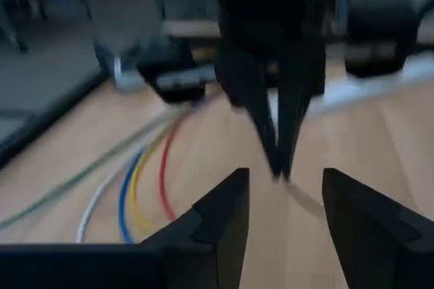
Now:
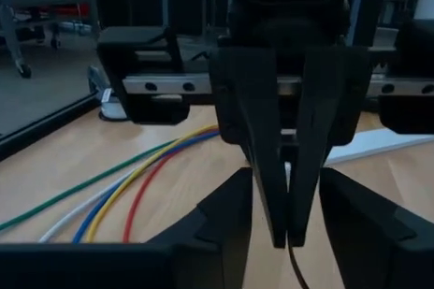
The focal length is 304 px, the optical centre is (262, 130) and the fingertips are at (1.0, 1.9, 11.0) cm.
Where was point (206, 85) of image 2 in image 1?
[212, 75]
